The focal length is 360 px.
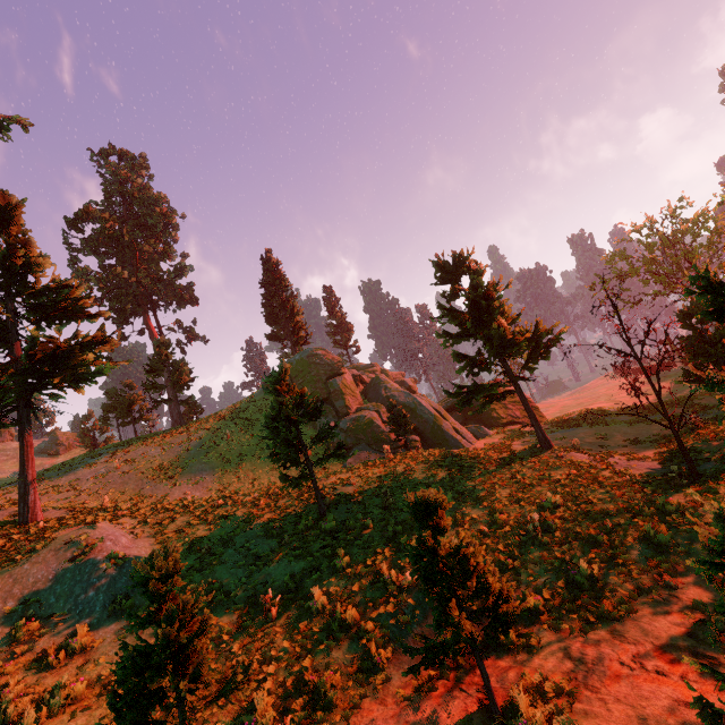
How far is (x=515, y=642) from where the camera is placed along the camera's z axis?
7.39 meters

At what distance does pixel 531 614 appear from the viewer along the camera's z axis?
27.0 feet

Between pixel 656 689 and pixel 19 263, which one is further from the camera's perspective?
pixel 19 263

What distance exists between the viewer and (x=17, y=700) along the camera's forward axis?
7.03 m

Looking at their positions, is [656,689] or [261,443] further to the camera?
[261,443]

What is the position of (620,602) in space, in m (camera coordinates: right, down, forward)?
(5.59, 5.20, 7.86)

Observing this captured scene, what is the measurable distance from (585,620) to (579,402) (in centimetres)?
4006

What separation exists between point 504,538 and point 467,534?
240 inches

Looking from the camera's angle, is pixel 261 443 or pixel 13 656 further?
pixel 261 443

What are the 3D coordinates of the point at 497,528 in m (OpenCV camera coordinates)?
(4.32, 5.29, 11.56)

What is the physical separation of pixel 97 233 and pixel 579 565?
58.6 metres

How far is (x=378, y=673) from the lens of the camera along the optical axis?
744cm

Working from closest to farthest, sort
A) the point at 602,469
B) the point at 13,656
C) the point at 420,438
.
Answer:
the point at 13,656 → the point at 602,469 → the point at 420,438

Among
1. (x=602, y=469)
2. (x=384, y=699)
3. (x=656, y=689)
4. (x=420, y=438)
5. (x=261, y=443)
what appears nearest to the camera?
(x=656, y=689)

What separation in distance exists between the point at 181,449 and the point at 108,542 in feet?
50.9

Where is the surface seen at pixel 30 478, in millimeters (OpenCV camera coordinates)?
(-14804, 5170, 16141)

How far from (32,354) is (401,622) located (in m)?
17.3

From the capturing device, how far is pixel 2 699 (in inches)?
279

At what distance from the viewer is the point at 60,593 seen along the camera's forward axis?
404 inches

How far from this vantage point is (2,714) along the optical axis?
680 cm

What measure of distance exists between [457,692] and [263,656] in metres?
4.27

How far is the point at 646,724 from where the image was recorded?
513 centimetres

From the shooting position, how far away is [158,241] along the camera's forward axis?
49250mm
